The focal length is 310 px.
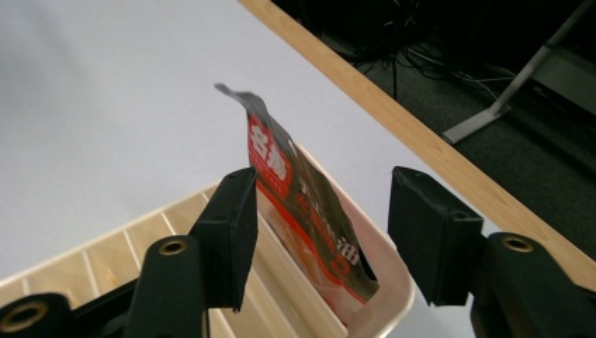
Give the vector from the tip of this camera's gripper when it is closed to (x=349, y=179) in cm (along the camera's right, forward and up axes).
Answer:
(4.4, 20.1, -0.4)

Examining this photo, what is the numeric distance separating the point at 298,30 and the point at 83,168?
1.233 ft

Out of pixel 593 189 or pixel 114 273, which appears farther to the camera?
pixel 593 189

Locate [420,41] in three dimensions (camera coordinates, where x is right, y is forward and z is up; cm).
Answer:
(75.9, 187.0, 78.2)

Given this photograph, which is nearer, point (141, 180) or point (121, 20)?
point (141, 180)

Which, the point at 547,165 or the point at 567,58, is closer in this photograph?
the point at 567,58

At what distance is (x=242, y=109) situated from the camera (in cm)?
35.1

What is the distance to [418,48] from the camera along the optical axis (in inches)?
71.44

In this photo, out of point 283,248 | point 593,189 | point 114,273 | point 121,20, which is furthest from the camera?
point 593,189

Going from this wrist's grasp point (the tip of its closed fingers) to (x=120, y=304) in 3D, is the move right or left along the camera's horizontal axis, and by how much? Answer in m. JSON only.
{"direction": "left", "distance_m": 0.045}

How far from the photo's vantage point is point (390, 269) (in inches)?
6.93

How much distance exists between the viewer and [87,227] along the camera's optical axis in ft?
0.801

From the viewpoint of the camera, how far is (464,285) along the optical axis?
0.074 meters

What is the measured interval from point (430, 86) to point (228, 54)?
1466 millimetres

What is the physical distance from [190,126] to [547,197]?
1489 mm

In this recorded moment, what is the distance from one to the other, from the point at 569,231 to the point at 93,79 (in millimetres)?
1563

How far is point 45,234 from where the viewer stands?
23.6 centimetres

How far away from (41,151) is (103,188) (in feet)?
0.244

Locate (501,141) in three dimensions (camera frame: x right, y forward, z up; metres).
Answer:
(0.953, 1.421, 0.128)

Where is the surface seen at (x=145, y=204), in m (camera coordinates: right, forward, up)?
(-0.132, 0.264, -0.031)

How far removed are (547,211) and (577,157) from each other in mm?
457

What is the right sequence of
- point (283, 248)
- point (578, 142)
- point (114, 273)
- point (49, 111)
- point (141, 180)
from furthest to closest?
point (578, 142) > point (49, 111) > point (141, 180) > point (114, 273) > point (283, 248)

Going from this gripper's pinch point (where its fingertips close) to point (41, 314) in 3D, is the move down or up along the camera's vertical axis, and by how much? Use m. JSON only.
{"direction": "down", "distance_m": 0.018}

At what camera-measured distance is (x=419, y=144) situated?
38.4cm

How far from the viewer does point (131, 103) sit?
33.1 centimetres

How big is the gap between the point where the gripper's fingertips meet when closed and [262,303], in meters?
0.114

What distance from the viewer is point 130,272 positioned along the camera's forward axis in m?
0.222
